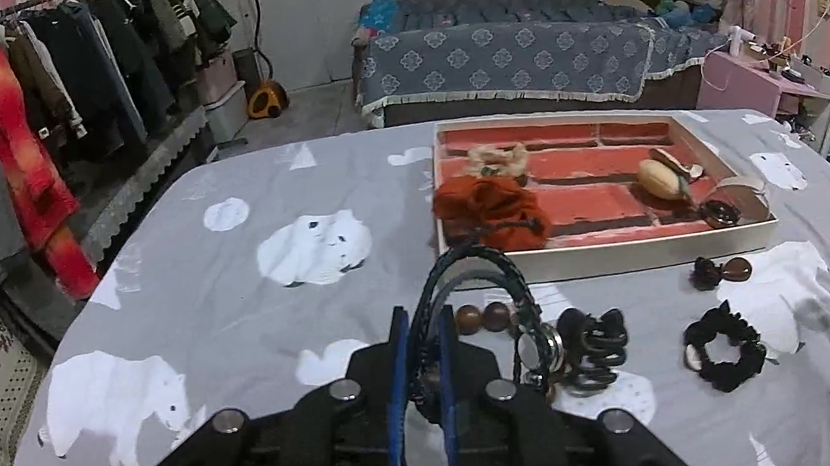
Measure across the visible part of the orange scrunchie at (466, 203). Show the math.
Physical size: about 9.6 cm
Edge pixels: (434, 197), (550, 225)
Apparent size = sqrt((550 - 434)^2 + (225 - 197)^2) = 119 px
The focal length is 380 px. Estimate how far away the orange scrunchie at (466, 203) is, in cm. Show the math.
Distance from the camera = focal length * physical size / apparent size = 380 * 9.6 / 119 = 30.7 cm
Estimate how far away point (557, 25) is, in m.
1.352
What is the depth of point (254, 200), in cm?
41.3
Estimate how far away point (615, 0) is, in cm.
256.3
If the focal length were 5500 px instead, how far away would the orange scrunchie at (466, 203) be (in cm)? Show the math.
Distance from the camera = focal length * physical size / apparent size = 5500 * 9.6 / 119 = 443.7 cm
